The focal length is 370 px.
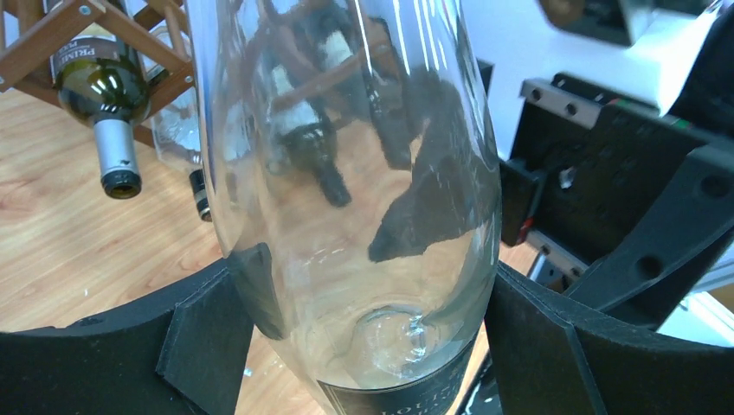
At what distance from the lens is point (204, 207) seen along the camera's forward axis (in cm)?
40.7

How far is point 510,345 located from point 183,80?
1.358 feet

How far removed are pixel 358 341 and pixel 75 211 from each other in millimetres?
481

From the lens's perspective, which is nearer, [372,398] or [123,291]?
[372,398]

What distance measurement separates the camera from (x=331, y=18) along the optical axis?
0.08 metres

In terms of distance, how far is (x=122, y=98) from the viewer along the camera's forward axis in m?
0.34

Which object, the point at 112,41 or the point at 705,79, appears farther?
the point at 112,41

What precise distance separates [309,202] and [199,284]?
0.136 ft

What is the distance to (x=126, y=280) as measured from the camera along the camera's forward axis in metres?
0.42

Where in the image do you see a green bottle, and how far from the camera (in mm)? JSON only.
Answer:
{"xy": [97, 91], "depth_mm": 331}

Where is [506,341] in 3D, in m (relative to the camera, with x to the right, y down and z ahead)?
(0.041, 0.040, 0.113)

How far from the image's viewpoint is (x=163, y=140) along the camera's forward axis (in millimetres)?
427

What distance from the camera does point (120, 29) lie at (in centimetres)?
33.0

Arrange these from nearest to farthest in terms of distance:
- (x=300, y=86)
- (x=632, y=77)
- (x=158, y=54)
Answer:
(x=300, y=86), (x=632, y=77), (x=158, y=54)

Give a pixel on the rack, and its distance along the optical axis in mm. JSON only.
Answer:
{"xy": [130, 35], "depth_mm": 338}

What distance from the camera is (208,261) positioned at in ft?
1.51

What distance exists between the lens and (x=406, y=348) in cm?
10.6

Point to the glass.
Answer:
(346, 173)

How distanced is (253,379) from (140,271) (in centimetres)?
18.0

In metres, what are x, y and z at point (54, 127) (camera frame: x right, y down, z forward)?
(-0.414, -0.109, 0.478)
